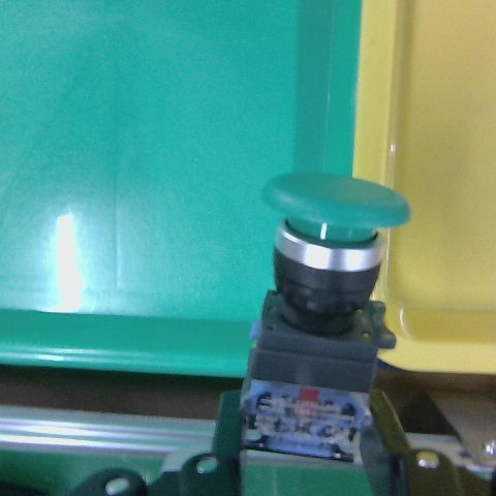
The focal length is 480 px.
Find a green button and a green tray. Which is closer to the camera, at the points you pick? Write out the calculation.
Green button: pixel (343, 209), depth: about 12.1 cm
Green tray: pixel (112, 136), depth: about 24.4 cm
Comparison: 12.1 < 24.4
Answer: green button
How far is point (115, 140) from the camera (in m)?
0.244
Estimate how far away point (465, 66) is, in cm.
23.4
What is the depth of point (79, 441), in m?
0.196
